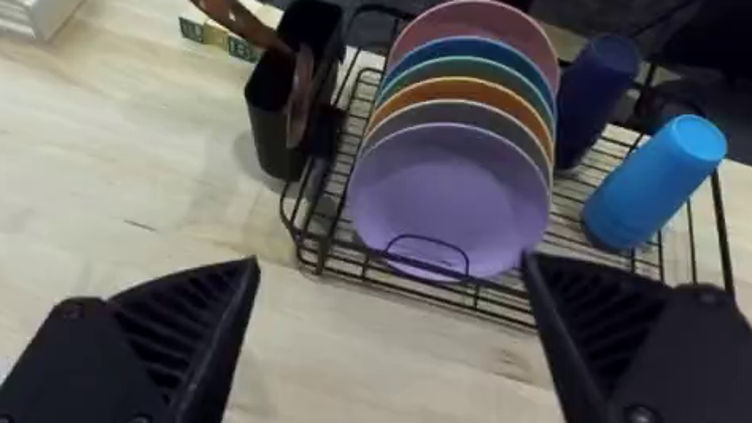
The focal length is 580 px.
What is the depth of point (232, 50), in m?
0.672
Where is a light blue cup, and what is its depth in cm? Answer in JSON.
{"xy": [646, 190], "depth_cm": 54.4}
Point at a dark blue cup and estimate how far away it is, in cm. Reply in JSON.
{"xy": [600, 77], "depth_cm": 55.3}
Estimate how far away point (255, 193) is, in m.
0.585
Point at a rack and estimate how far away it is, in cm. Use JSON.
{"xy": [334, 253], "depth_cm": 56.3}
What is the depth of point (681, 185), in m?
0.519
